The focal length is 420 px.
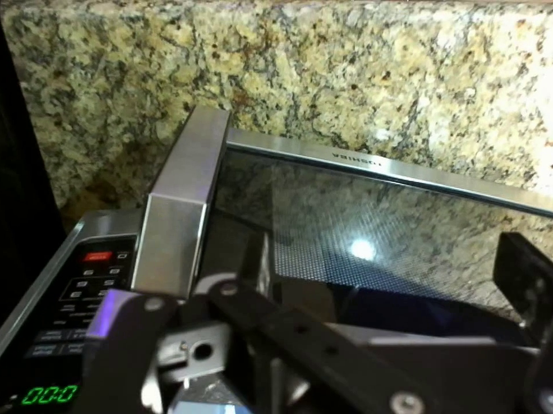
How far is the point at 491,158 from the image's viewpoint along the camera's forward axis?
441 millimetres

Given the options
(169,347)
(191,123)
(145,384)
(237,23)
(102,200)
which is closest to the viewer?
(145,384)

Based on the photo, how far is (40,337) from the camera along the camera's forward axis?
28.6 cm

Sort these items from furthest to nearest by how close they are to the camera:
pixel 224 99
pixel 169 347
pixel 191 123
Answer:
pixel 224 99
pixel 191 123
pixel 169 347

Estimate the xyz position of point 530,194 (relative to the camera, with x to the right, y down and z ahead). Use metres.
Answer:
(0.253, -0.013, 0.405)

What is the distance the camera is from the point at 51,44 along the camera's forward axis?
38.0 centimetres

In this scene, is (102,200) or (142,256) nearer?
(142,256)

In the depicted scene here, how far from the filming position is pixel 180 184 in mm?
196

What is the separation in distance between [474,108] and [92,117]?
37.3 centimetres

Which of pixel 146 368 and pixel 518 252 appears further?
pixel 518 252

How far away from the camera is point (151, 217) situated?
0.614ft

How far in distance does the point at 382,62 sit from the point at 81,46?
26.8 cm

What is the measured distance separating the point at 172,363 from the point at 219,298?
0.81 inches

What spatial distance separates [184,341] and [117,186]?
366mm

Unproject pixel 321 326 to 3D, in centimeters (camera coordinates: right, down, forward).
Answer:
(1.0, 2.6, 9.2)

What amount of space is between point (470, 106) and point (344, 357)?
399 mm

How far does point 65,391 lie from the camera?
24.9 cm

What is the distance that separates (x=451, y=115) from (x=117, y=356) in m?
0.41

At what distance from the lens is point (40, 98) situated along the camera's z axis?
401mm

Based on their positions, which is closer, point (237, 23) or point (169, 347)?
point (169, 347)

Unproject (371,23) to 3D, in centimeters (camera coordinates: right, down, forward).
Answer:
(8.6, -16.5, 37.4)

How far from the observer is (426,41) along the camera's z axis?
1.254 ft

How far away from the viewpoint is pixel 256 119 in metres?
0.41
